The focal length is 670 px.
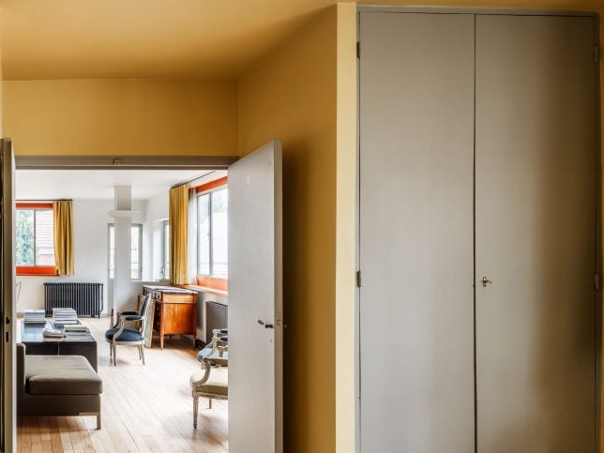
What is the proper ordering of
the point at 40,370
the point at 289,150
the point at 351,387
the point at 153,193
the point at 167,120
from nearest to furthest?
the point at 351,387
the point at 289,150
the point at 167,120
the point at 40,370
the point at 153,193

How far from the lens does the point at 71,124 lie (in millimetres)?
4091

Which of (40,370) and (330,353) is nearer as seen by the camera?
(330,353)

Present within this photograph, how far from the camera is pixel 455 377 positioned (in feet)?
9.69

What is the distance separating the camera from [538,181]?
3.02 meters

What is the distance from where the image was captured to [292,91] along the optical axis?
11.4 feet

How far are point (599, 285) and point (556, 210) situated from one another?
0.39 meters

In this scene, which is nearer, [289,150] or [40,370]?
[289,150]

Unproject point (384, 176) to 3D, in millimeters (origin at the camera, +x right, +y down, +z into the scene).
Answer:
(361, -217, 2977)

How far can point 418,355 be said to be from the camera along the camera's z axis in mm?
2950

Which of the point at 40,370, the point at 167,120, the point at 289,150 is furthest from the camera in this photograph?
the point at 40,370

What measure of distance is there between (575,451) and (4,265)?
2714 millimetres

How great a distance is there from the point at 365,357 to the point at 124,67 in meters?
2.20

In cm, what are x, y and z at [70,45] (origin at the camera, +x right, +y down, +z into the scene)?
(-119, -93, 347)

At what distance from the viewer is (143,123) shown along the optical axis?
414cm

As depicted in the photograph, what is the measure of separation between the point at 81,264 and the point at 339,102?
38.4ft

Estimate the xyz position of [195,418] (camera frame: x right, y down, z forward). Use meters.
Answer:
(-0.84, 1.52, 5.18)

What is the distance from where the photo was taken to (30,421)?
531 centimetres

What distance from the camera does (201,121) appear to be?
422cm

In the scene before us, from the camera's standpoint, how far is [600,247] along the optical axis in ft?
9.95

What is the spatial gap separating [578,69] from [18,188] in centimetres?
1077

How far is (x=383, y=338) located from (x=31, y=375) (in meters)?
3.36

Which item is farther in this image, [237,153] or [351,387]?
[237,153]
